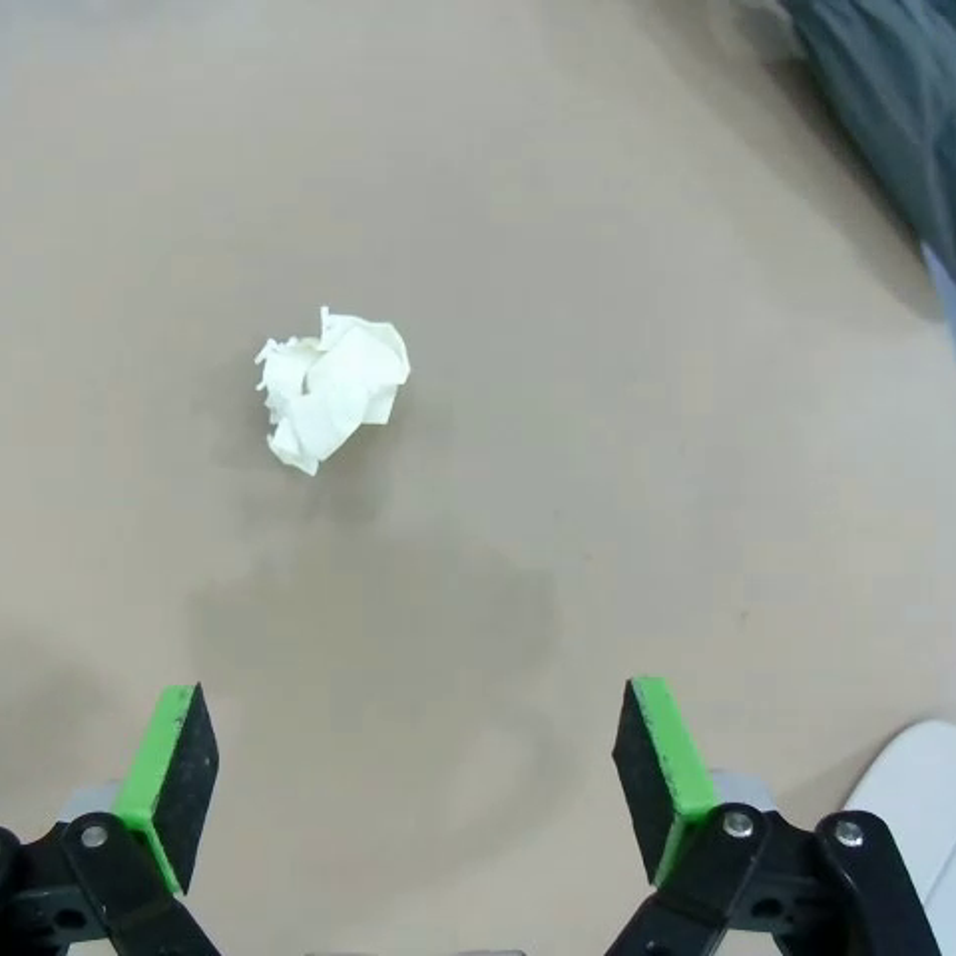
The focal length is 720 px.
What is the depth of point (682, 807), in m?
0.092
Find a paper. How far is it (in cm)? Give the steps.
Location: (331, 383)
Opposite edges: (272, 421), (396, 331)
Span in pixels = sqrt((396 - 272)^2 + (421 - 331)^2) = 153 px
Actual span: about 6.5 cm
Distance = focal length * actual span / span in pixels = 720 * 6.5 / 153 = 30.6 cm
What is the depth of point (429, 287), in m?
0.313
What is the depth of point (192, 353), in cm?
30.0
